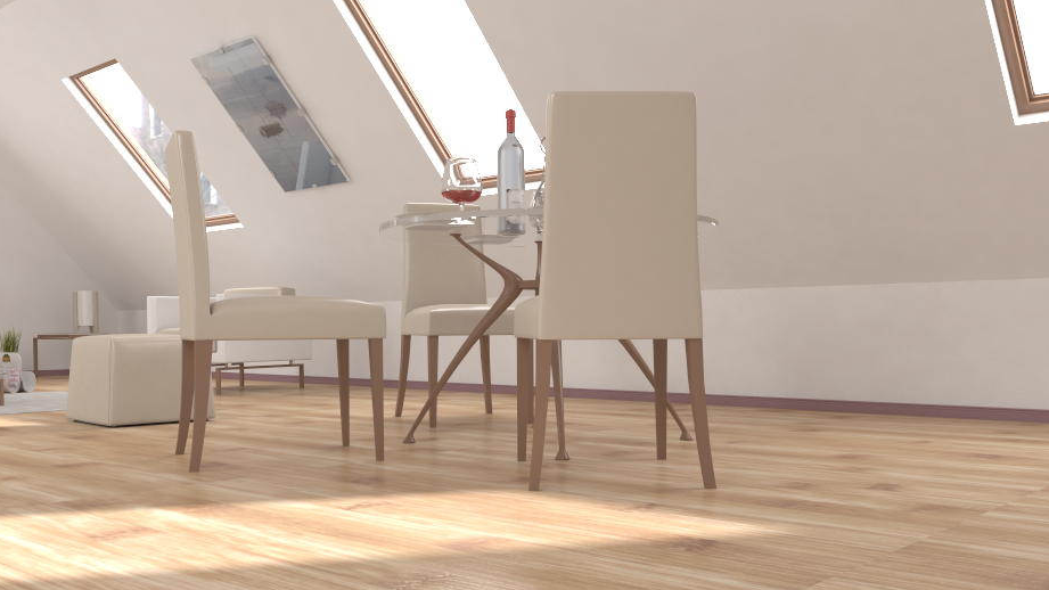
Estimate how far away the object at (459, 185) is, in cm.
325.0
